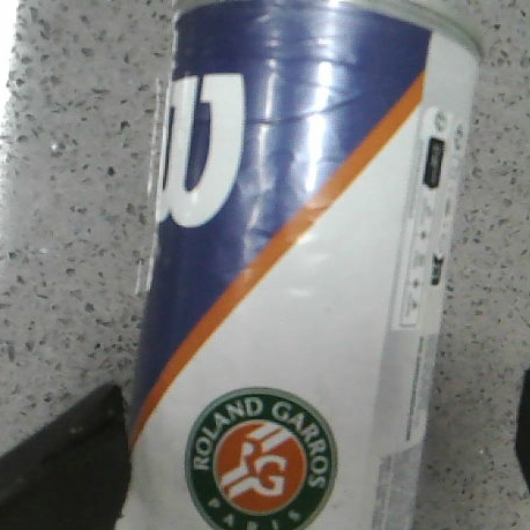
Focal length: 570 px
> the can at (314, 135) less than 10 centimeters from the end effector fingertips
yes
